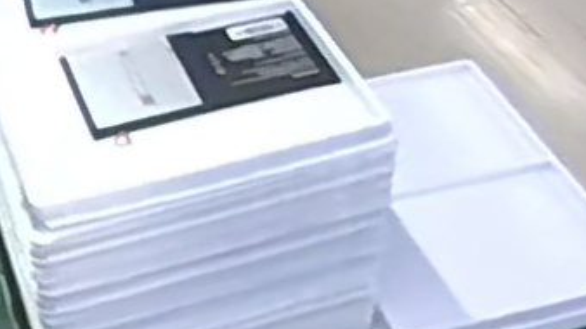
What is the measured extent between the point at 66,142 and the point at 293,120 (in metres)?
0.147

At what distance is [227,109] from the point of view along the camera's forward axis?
746mm

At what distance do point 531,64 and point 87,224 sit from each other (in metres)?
1.572

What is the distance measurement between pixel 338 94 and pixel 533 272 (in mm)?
262

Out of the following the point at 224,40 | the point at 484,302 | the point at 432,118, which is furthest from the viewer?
the point at 432,118

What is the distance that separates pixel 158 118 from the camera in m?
0.736

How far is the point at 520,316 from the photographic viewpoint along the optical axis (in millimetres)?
900

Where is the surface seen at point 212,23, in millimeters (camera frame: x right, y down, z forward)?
(-58, -102, 816)

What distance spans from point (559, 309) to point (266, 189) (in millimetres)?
304

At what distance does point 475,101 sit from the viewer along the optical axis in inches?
42.68

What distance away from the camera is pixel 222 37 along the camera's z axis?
0.807 metres

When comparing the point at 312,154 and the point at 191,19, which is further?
the point at 191,19

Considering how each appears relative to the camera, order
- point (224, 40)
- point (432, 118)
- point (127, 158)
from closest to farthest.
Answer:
point (127, 158)
point (224, 40)
point (432, 118)

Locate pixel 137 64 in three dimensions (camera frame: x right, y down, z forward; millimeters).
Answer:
(-107, -69, 776)

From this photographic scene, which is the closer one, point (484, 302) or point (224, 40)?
point (224, 40)

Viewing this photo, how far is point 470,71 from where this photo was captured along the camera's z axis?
110.5 cm

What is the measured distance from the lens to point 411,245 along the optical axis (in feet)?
2.990

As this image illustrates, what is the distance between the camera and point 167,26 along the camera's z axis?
0.806 metres

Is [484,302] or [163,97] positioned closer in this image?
[163,97]

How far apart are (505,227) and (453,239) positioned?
4.7 centimetres

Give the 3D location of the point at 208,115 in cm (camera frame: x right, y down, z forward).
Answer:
(-5.5, -3.2, 74.1)

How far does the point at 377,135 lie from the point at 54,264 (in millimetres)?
218

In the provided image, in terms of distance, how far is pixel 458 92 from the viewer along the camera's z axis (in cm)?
109.2
